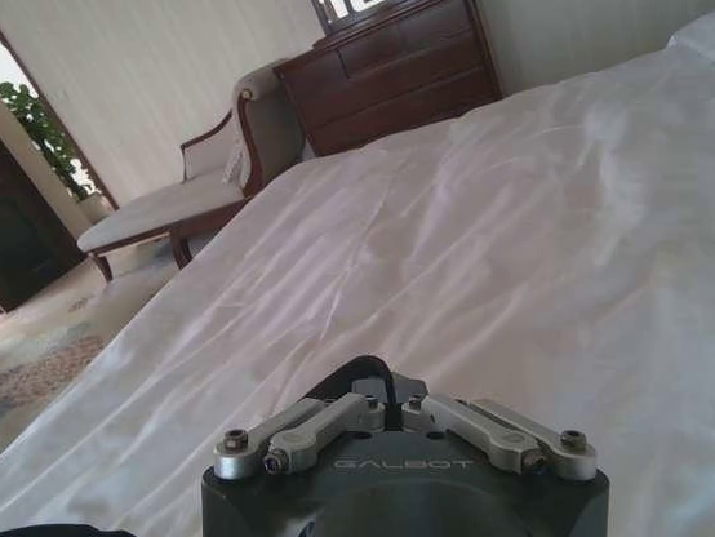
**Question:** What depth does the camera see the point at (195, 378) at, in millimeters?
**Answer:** roughly 691 millimeters

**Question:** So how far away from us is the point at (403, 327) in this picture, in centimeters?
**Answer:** roughly 60.0 centimeters

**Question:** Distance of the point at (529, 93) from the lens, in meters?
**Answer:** roughly 1.273 meters

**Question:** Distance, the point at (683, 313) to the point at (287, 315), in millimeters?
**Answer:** roughly 495 millimeters

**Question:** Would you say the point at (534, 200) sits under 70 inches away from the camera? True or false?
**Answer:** true

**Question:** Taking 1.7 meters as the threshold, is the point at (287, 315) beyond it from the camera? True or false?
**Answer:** false

